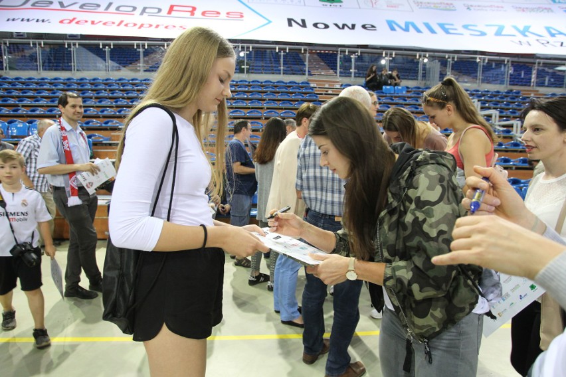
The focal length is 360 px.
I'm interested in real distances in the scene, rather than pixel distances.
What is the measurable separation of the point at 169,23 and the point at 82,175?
804 centimetres

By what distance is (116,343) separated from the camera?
2814mm

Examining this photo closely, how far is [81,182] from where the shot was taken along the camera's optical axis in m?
3.21

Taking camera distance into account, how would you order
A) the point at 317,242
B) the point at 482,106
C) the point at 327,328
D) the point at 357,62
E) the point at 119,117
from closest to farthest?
the point at 317,242 → the point at 327,328 → the point at 119,117 → the point at 482,106 → the point at 357,62

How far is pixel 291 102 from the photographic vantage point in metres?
11.4

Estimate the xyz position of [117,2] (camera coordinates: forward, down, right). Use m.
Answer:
(10.24, -5.24, -4.68)

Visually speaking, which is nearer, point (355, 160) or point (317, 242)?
point (355, 160)

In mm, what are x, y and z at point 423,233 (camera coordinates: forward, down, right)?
(1056, 132, 409)

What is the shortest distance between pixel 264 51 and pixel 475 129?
1372 cm

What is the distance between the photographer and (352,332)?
7.58 feet

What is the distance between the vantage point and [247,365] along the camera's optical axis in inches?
101

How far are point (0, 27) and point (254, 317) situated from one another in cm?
1061

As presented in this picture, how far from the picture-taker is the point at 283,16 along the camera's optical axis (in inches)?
411

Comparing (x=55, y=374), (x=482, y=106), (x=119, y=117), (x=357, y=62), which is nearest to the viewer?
(x=55, y=374)

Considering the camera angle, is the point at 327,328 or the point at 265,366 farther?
the point at 327,328

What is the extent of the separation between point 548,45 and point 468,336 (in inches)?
486

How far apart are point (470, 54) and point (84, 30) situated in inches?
580

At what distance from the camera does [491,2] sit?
35.8 ft

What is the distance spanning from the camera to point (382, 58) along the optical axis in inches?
586

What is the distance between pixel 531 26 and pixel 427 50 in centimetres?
467

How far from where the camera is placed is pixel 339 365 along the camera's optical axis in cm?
233

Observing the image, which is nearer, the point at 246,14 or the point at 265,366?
the point at 265,366

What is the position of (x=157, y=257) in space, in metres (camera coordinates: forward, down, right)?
(1.06, 0.20, -0.37)
